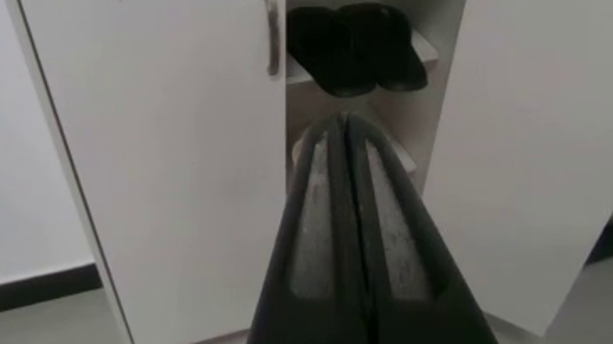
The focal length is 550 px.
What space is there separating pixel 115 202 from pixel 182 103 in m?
0.132

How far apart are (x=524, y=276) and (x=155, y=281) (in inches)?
19.16

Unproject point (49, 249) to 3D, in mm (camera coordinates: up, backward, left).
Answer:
(-127, -911, 424)

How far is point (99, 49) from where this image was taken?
0.453 meters

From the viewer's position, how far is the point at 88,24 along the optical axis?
1.431ft

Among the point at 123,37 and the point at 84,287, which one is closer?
the point at 123,37

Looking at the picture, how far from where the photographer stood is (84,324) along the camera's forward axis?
94.8 centimetres

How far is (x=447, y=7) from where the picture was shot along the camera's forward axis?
2.051 feet

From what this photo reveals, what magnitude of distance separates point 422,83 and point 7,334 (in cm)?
79.6

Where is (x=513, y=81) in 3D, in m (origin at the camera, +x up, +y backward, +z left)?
(0.098, -0.600, -0.222)

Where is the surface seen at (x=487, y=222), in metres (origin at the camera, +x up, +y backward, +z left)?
(-0.065, -0.733, -0.237)

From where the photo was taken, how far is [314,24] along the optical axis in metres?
0.675

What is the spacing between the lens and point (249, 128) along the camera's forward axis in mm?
566

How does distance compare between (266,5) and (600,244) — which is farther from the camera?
(600,244)

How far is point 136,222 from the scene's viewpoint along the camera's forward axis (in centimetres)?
59.2

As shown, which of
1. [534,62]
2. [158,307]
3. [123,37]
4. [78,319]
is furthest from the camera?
[78,319]

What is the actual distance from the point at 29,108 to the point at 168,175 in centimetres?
30.1

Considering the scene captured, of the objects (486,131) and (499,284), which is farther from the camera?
(499,284)

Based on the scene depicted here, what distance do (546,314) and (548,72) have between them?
381 millimetres

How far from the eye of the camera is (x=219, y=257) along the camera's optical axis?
67.9 centimetres

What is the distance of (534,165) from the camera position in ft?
2.132

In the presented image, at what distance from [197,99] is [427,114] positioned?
0.328 m

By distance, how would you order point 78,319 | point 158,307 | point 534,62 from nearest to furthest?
1. point 534,62
2. point 158,307
3. point 78,319
